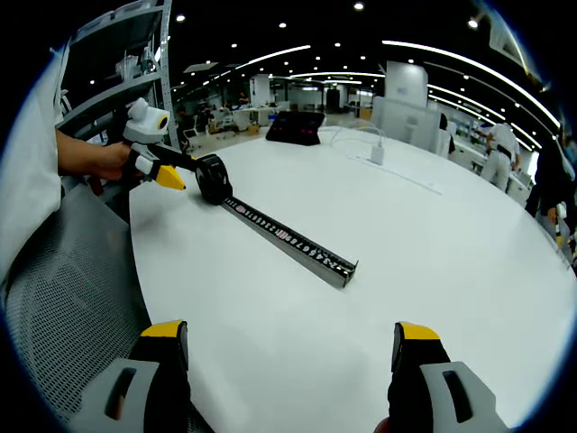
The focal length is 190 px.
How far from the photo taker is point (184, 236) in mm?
251

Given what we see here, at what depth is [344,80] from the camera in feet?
13.442

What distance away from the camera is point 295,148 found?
1.841 ft

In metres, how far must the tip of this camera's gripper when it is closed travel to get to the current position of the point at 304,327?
0.040

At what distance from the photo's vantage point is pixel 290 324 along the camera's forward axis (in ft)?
0.517

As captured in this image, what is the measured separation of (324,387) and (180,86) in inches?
245.48

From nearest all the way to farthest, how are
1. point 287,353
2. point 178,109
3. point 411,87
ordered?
point 287,353, point 411,87, point 178,109

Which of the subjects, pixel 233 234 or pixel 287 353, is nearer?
pixel 287 353

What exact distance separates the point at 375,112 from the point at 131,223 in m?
1.279

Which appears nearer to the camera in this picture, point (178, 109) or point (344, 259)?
point (344, 259)

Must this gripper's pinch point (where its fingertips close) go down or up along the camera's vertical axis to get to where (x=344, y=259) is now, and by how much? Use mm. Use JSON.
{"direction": "up", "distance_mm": 26}

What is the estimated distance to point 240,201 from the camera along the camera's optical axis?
1.016 feet

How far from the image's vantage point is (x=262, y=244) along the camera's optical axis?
238 millimetres

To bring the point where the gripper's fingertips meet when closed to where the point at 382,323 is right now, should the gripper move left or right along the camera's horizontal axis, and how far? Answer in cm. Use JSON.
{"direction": "right", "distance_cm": 8.3}

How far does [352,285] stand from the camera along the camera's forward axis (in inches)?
7.29

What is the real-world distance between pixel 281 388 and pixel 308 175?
36.2cm

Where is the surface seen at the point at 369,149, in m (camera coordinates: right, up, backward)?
(0.266, 0.268, -0.570)

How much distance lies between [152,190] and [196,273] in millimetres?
422

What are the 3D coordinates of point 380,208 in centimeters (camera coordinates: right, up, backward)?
(14.7, 3.2, -28.6)

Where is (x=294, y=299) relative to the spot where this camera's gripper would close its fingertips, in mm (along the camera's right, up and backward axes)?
(0, -8, -51)

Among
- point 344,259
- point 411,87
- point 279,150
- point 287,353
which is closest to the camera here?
point 287,353

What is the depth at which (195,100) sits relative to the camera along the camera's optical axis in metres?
4.068

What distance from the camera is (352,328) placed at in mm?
150

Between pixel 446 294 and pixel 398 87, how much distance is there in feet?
14.519

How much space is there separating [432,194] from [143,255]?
21.68 inches

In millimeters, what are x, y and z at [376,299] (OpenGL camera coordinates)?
(87, -71, -170)

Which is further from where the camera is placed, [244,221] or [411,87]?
[411,87]
